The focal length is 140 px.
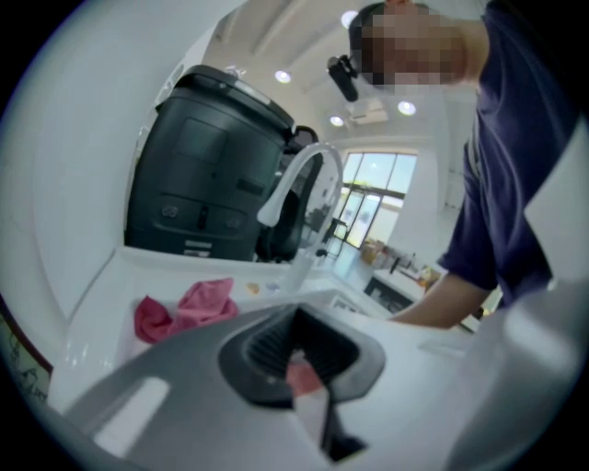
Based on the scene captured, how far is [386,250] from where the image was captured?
398.2cm

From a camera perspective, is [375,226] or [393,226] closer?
[393,226]

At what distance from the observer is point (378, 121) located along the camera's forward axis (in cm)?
396.3

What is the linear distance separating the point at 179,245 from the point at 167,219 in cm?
10.1

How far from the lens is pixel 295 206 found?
0.778m

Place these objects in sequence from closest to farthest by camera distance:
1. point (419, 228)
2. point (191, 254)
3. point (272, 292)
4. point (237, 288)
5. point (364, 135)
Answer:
point (237, 288) → point (272, 292) → point (191, 254) → point (419, 228) → point (364, 135)

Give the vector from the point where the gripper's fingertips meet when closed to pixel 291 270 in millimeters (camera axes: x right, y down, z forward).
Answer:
(-20, 41, 262)

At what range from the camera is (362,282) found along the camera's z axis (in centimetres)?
229.4

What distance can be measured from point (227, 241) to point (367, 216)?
17.746ft

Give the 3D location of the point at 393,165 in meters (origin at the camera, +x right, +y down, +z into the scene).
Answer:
(3.676, -2.706, 4.241)

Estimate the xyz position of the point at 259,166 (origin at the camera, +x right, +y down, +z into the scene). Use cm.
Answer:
(-14.5, -27.9, 50.1)

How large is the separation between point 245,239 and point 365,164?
637.2 cm

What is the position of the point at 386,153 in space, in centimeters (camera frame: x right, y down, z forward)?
(361.1, -335.5, 446.9)

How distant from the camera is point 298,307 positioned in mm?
99

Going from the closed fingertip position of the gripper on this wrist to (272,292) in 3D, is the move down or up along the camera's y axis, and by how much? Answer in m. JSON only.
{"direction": "down", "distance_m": 0.089}

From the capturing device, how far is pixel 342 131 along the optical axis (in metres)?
5.202

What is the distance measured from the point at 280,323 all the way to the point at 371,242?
5.000 meters

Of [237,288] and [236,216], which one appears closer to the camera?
[237,288]

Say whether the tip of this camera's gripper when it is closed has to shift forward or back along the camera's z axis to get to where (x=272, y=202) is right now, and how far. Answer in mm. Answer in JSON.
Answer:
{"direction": "forward", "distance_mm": 80}

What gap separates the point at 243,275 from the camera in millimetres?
342

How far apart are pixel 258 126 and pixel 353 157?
671.1cm

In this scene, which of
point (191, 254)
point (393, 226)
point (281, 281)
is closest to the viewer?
point (281, 281)

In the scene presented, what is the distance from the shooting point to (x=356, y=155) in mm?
5497

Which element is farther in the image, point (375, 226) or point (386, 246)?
point (375, 226)

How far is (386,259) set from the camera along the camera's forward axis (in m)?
3.669

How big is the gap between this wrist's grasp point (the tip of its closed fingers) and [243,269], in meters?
0.279

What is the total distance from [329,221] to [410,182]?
5156mm
